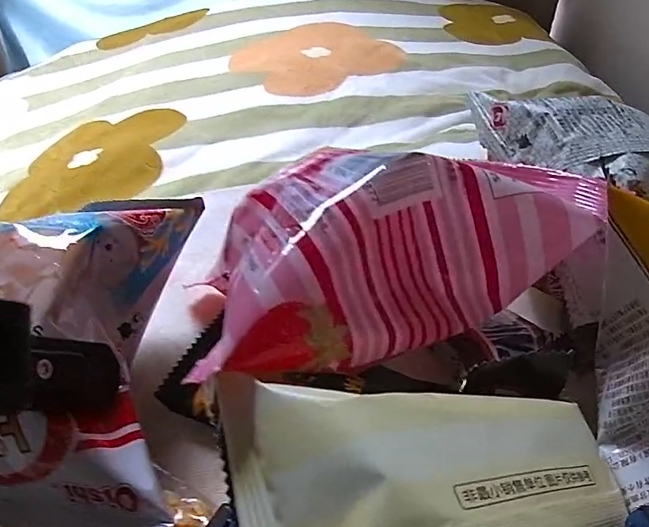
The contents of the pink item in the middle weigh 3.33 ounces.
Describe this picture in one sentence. Several shiny snack-style packets, including a pink one in the middle, lie in a pile in front of a cloth with a bold printed design.
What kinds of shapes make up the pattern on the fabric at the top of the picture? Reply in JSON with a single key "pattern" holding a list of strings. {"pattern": ["flowers", "stripes"]}
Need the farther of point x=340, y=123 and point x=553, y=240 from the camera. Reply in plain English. Farther: point x=340, y=123
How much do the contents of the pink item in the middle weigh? They weigh 3.33 ounces.
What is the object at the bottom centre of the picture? A plain cream-coloured packet
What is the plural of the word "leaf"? Leaves
